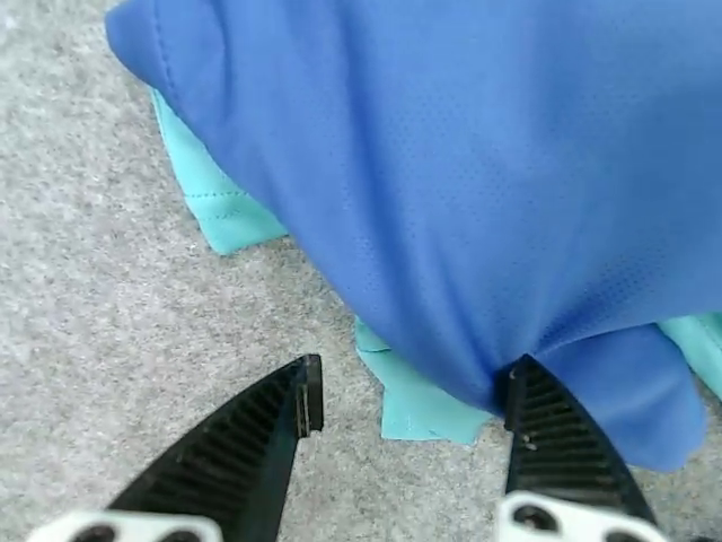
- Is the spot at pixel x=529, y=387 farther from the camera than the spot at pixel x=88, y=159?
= No
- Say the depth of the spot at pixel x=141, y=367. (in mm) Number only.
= 181
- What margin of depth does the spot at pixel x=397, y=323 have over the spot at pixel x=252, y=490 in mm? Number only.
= 33
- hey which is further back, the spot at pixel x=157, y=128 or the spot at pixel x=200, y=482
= spot at pixel x=157, y=128
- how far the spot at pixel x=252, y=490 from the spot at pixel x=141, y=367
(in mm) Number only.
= 110
